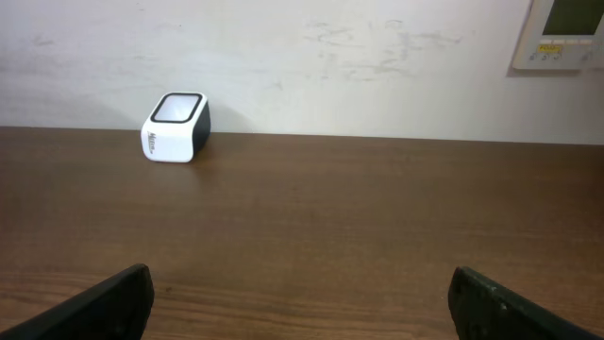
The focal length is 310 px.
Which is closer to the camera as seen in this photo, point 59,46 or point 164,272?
point 164,272

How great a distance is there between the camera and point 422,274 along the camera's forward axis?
315 mm

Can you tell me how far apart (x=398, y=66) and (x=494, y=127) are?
229 millimetres

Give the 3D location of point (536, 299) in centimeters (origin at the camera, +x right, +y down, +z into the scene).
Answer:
(22.6, 12.5, 28.8)

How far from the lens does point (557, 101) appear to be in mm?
554

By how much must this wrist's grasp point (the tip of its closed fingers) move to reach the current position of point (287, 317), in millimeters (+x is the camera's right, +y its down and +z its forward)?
(-10, 98, 177)

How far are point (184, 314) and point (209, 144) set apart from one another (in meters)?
0.364

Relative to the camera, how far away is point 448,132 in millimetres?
598

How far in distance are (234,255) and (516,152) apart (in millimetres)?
542

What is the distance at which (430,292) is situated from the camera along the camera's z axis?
0.968 feet

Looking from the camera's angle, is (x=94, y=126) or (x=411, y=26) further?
(x=94, y=126)

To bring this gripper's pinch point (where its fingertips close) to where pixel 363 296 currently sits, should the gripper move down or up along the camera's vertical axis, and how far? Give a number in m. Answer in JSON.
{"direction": "down", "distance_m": 0.087}

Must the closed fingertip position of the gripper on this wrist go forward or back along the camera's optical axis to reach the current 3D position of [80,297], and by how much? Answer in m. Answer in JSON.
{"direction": "back", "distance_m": 0.025}

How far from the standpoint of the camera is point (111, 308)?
7.5 cm

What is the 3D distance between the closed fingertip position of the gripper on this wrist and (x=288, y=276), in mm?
229

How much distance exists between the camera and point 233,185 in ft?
1.509

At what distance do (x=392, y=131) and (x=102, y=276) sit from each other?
20.49 inches

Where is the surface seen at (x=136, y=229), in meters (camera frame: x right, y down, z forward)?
(-0.200, 0.074, 0.374)

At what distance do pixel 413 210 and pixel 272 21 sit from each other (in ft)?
1.273

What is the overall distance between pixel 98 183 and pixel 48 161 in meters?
0.146

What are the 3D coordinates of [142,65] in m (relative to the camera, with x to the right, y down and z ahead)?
(-0.300, -0.198, 0.585)

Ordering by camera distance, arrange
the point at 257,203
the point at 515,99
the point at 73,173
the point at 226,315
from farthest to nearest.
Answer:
the point at 515,99, the point at 73,173, the point at 257,203, the point at 226,315

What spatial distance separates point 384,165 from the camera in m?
0.515

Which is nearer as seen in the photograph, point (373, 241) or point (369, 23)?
point (373, 241)

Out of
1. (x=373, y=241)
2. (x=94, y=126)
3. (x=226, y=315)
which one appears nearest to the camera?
(x=226, y=315)

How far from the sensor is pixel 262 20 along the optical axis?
0.529 m

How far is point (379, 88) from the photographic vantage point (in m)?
0.568
